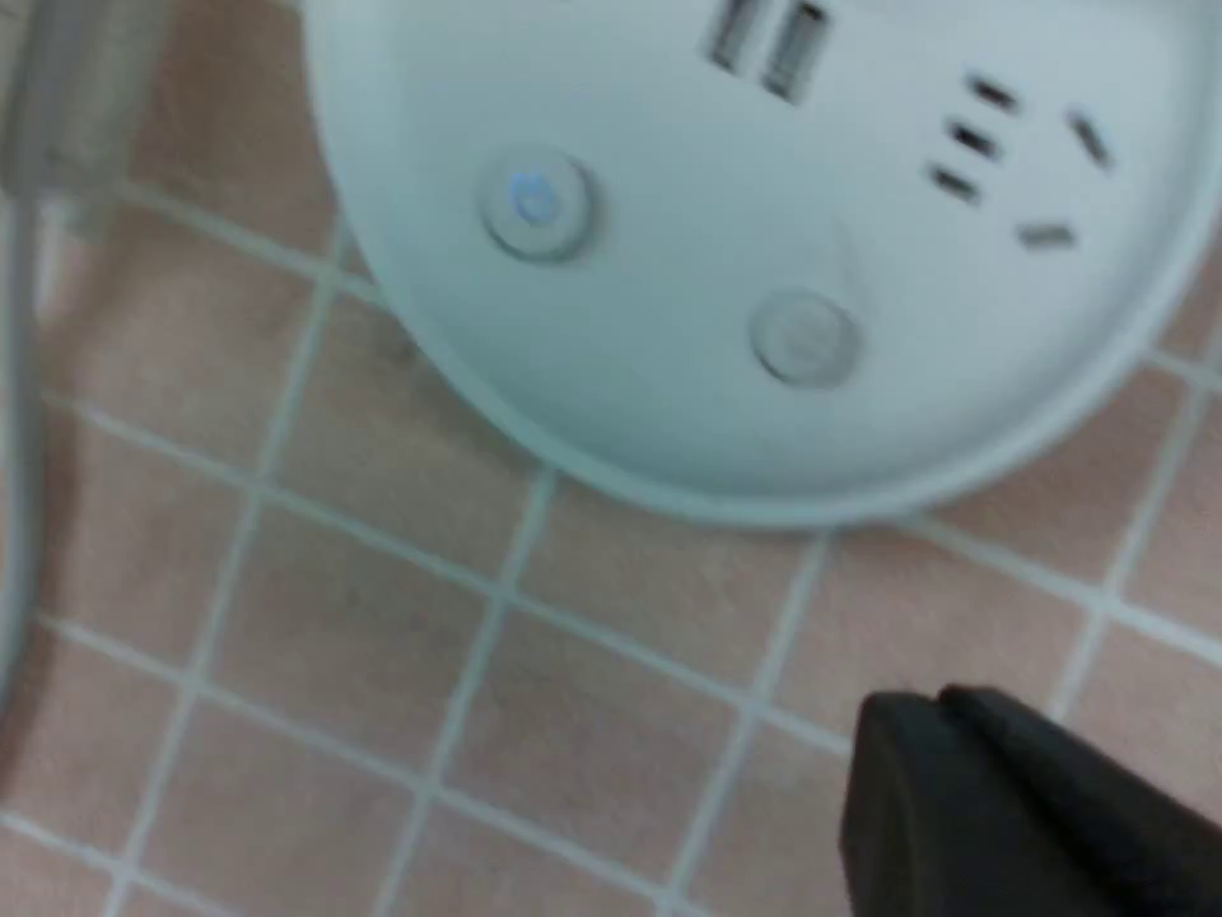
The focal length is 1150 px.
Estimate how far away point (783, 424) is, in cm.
16.9
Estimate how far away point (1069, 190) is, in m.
0.16
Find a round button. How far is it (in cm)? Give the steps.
Position in the image: (802, 329)
Edges: (760, 308), (850, 372)
Span in the image = √((850 - 760)² + (372 - 308)²) = 110 px
True span ≈ 1.6 cm
Depth = focal length × true span / span in the image = 1150 × 1.6 / 110 = 16.7 cm
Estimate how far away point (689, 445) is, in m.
0.17
